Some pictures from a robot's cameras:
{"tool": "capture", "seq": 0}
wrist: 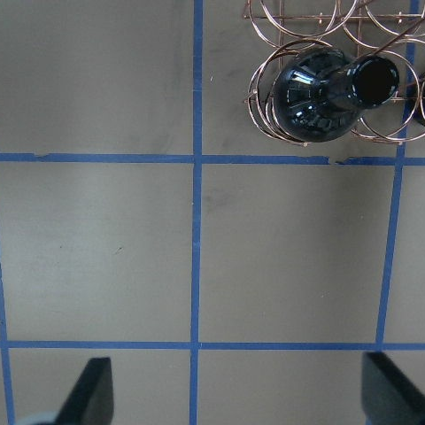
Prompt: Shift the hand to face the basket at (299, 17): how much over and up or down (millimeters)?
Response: 92 millimetres right and 243 millimetres up

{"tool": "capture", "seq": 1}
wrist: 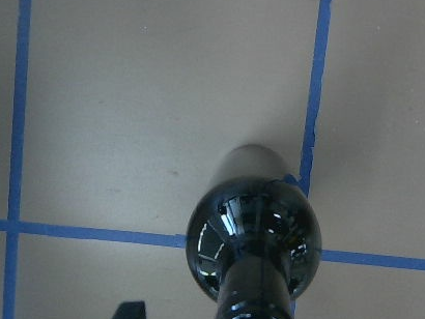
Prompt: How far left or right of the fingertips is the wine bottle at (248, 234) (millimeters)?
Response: 13 millimetres left

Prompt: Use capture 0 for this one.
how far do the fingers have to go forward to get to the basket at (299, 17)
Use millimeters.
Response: 309 millimetres

